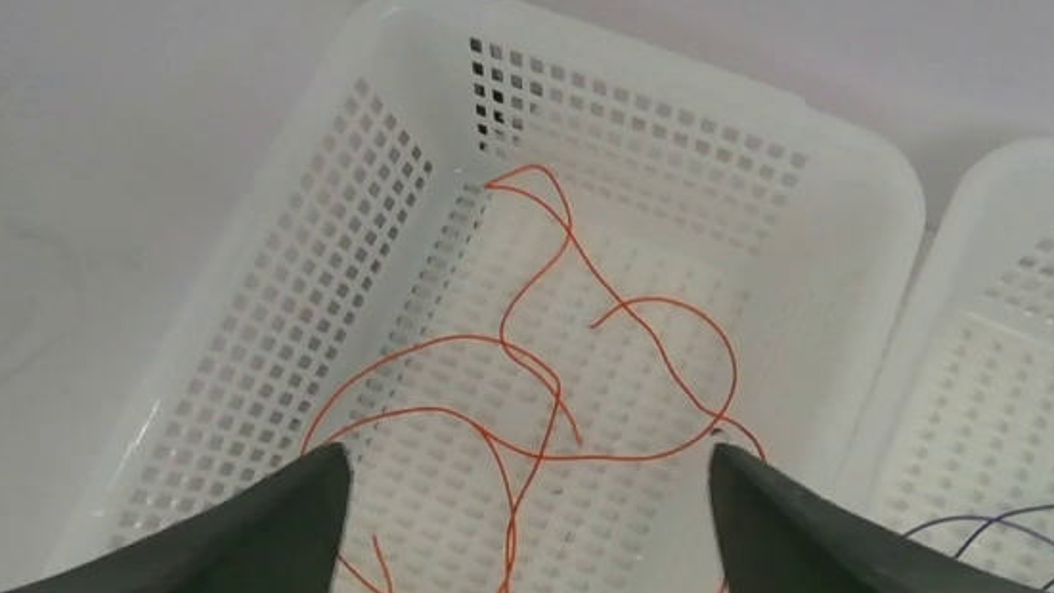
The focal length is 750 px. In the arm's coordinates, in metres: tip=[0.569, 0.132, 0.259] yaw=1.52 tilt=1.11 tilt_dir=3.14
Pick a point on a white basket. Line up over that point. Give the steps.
White basket: at (1003, 406)
Spot straight below the gripper: (573, 514)
Offset right in the picture ≈ 0.217 m
Offset up in the picture ≈ 0.051 m
Picture right, in the arm's axes = (cos(yaw), sin(yaw)) = (cos(1.52), sin(1.52)) = (0.051, 0.999)
Picture up, in the arm's axes = (-sin(yaw), cos(yaw)) = (-0.999, 0.051)
Move = offset right · picture right + offset up · picture up = 0.217 · (0.051, 0.999) + 0.051 · (-0.999, 0.051) = (-0.040, 0.219) m
New position = tip + move = (0.569, 0.132) + (-0.040, 0.219) = (0.529, 0.351) m
Distance to move = √((-0.040)² + 0.219²) = 0.223 m
Already lined up (within 0.02 m)? 0.223 ≥ 0.02, so no
